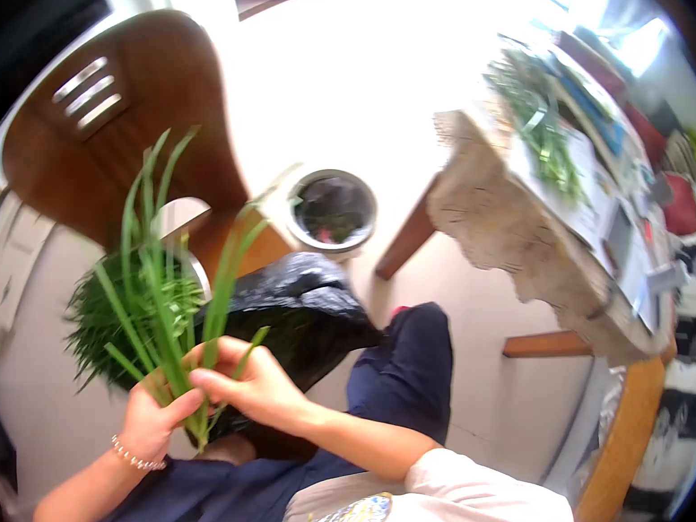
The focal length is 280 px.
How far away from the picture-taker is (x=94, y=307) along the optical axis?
0.377 meters

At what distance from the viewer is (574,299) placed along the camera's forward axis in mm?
311

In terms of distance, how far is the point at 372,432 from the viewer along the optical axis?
257mm

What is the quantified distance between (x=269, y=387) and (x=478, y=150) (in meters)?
0.386

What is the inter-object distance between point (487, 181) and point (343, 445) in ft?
1.249

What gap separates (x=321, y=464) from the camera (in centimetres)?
33.7

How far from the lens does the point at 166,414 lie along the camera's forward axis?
185 mm

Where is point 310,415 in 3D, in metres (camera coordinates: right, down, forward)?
(-0.031, 0.139, 0.220)

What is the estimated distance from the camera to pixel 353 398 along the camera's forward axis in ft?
1.728

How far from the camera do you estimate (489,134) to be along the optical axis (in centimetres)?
31.9

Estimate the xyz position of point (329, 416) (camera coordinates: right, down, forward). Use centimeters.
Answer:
(-1.5, 14.7, 23.2)

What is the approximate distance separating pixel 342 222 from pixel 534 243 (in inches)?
26.50

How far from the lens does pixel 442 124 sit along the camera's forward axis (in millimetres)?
367

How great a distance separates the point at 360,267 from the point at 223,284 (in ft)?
2.601

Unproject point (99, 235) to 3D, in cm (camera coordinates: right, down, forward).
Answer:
(-49.7, -6.2, 38.8)

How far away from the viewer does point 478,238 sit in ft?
1.406
